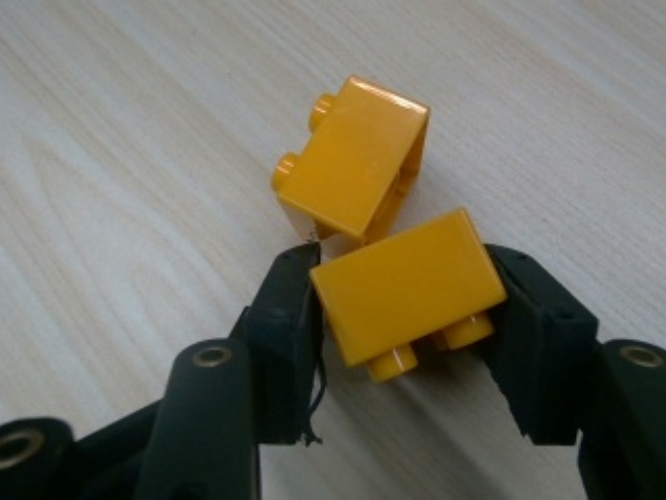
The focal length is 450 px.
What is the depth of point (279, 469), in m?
0.105
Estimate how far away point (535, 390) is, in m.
0.072
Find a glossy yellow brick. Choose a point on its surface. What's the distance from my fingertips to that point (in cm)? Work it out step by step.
Where the fingertips would meet: at (397, 276), depth ≈ 11.2 cm
Glossy yellow brick: at (413, 288), depth ≈ 7.7 cm
Forward = object depth − fingertip depth = 7.7 − 11.2 = -3.5 cm
Right of the fingertips ≈ 0.0 cm
Down from the fingertips ≈ 0.0 cm
Total distance = √(forward² + right² + down²) = √((-3.5)² + 0.0² + 0.0²) = 3.5 cm
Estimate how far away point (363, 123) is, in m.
0.080
